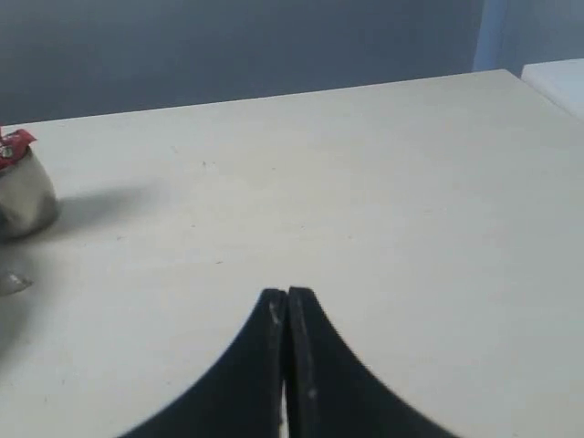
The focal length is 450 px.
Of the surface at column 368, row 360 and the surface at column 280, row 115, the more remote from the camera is the surface at column 280, row 115.
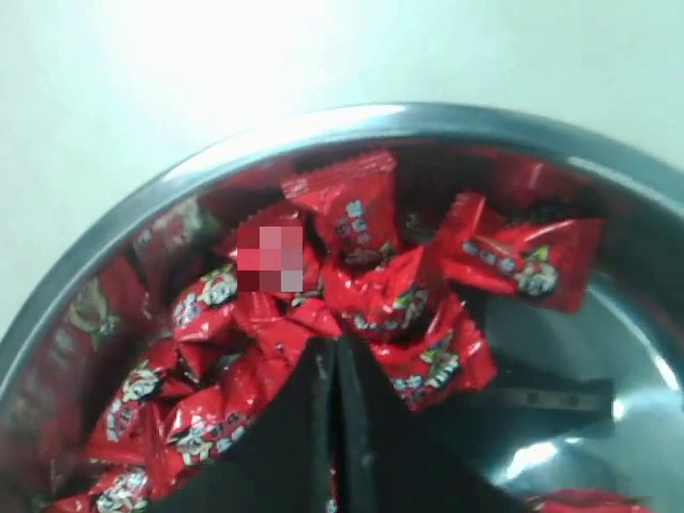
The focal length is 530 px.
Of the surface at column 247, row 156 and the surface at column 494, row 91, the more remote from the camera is the surface at column 494, row 91.
